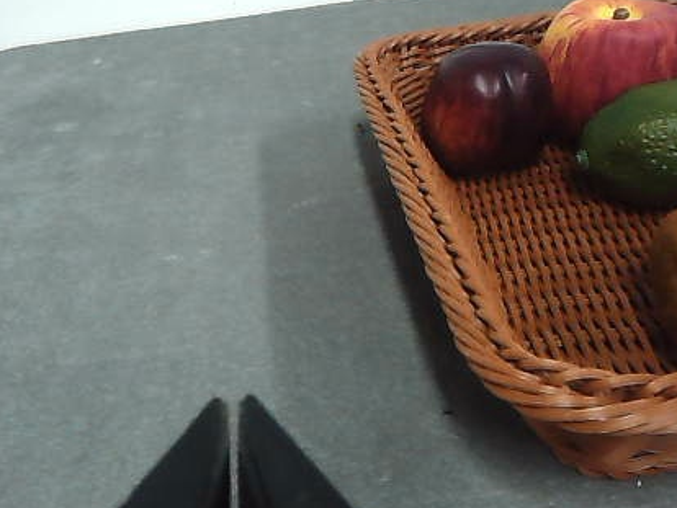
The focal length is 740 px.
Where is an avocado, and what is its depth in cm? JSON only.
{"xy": [664, 146], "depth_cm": 30.9}
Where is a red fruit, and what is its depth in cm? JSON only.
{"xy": [486, 108], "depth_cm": 34.8}
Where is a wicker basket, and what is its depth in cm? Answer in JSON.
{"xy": [533, 260], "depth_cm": 31.6}
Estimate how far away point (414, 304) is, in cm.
31.8
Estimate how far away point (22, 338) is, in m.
0.336
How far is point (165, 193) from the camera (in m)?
0.434
